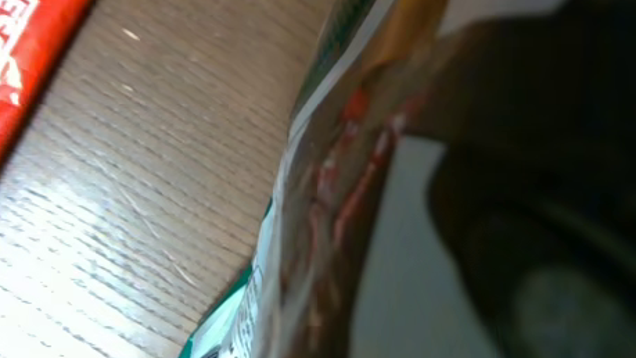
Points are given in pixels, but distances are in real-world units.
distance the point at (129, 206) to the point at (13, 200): 3.9cm
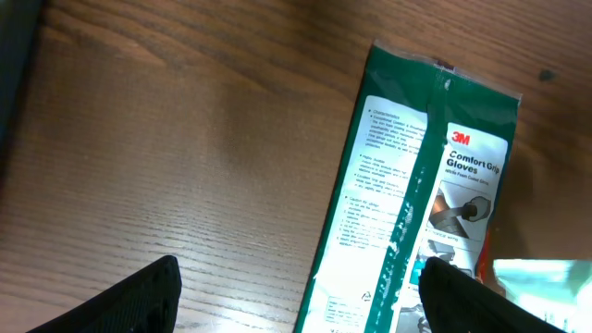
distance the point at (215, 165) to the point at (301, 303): 12.8cm
